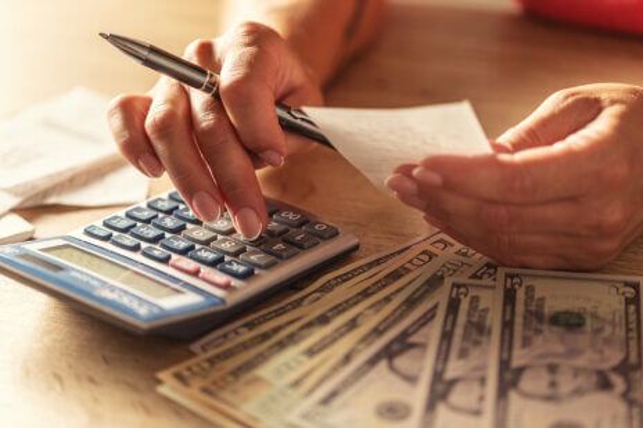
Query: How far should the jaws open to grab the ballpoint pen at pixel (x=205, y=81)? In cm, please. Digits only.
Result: 1.0
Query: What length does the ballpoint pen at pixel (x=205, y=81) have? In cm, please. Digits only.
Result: 13.3
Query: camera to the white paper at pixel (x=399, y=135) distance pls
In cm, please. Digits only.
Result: 71.7
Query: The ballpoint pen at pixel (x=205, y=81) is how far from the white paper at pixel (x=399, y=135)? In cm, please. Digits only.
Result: 11.3
